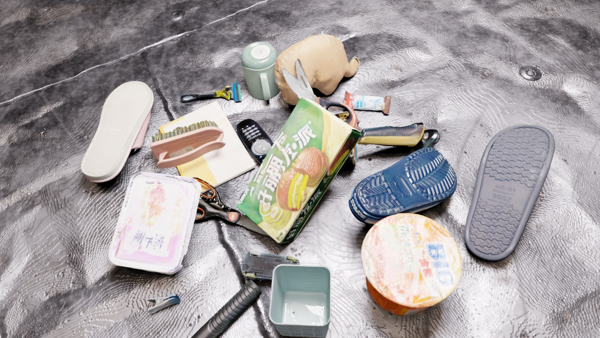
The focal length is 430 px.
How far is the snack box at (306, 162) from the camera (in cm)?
76.8
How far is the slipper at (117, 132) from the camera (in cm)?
92.8
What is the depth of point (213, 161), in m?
0.91
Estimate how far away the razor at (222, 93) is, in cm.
99.2
